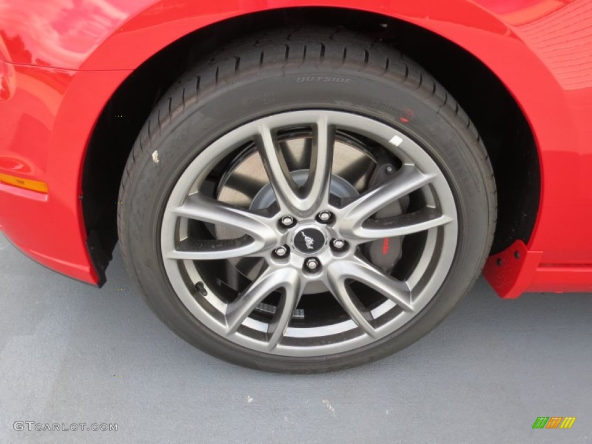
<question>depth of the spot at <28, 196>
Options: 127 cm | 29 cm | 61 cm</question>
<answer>127 cm</answer>
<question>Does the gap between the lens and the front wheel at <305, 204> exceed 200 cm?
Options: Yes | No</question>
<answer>No</answer>
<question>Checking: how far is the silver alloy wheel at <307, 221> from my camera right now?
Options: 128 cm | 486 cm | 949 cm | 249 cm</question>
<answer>128 cm</answer>
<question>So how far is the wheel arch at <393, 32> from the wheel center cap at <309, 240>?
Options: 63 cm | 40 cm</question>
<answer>40 cm</answer>
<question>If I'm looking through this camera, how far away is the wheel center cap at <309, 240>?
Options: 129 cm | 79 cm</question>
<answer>129 cm</answer>
